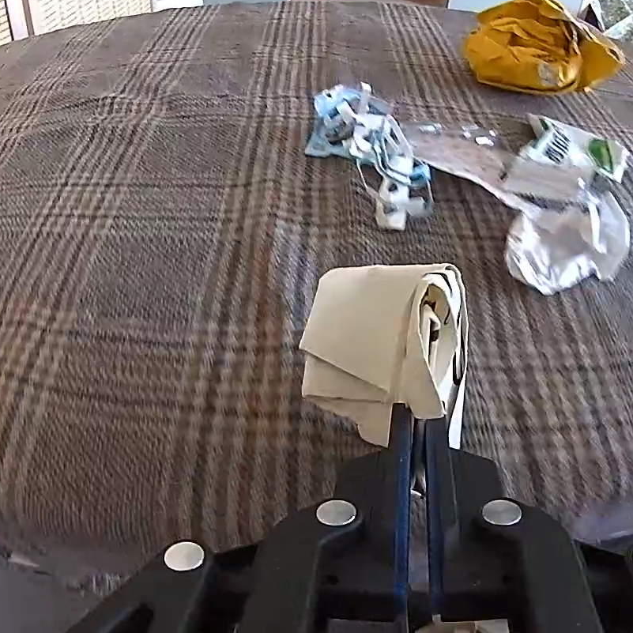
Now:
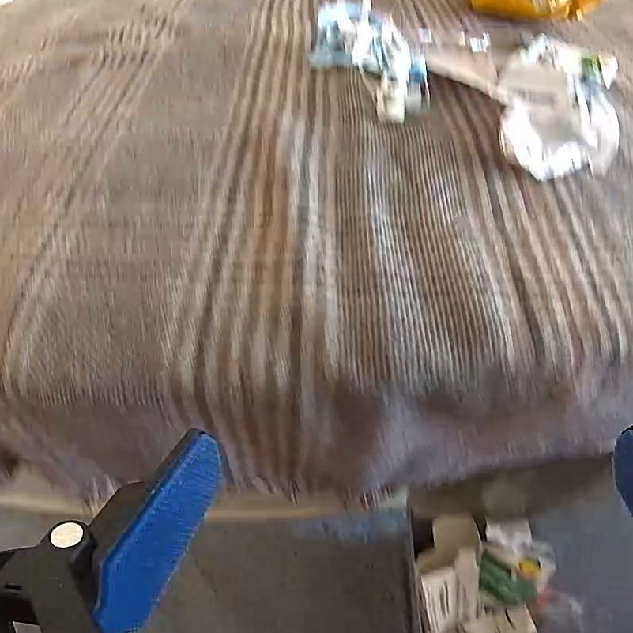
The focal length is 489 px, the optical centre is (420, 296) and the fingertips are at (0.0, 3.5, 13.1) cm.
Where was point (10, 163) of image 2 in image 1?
out of view
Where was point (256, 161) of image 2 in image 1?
[249, 275]
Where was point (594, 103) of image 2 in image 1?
[604, 206]
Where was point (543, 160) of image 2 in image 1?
[550, 276]
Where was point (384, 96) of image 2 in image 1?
[384, 203]
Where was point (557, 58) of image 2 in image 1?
[566, 150]
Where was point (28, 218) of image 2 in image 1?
[16, 317]
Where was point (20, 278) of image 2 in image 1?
[10, 389]
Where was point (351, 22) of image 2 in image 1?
[349, 108]
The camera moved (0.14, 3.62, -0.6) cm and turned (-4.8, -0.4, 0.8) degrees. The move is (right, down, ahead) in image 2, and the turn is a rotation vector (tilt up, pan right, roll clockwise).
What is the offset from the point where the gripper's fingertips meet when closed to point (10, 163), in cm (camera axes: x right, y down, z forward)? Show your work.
Same point in image 1: out of view, so can't triangulate
Depth by eye ≈ 19.5 cm
Right of the camera ≈ -23.1 cm
Down from the camera ≈ -7.5 cm
Offset = (right, down, depth) - fingertips = (-23.1, -7.5, 19.5) - (0.0, 3.5, 13.1) = (-23.1, -11.0, 6.4) cm
Would the fingertips close on that exact spot? no
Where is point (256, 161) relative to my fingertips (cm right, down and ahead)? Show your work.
Same point in image 1: (249, 275)
Lens distortion: too large to triangulate
Depth by eye ≈ 21.1 cm
Right of the camera ≈ -7.6 cm
Down from the camera ≈ -6.2 cm
Offset = (right, down, depth) - fingertips = (-7.6, -6.2, 21.1) - (0.0, 3.5, 13.1) = (-7.6, -9.7, 8.0) cm
Would the fingertips close on that exact spot? no
